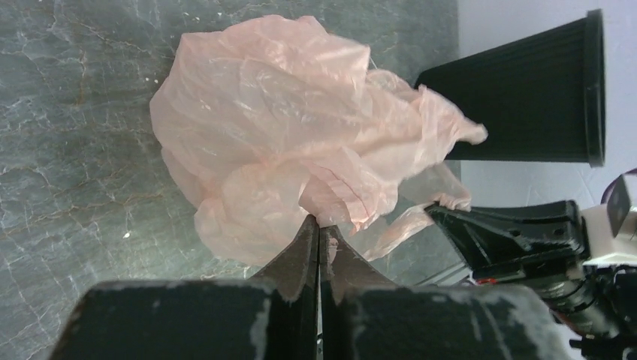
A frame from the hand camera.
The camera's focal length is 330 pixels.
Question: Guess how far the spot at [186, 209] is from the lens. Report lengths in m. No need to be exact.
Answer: approximately 0.30 m

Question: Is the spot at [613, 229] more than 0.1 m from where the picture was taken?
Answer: yes

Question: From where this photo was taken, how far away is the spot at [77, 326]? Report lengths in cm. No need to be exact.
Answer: approximately 3 cm

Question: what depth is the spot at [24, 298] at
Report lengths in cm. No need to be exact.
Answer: approximately 22 cm

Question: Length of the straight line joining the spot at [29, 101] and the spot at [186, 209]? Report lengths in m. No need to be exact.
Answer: approximately 0.13 m

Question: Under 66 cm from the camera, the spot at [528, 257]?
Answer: yes

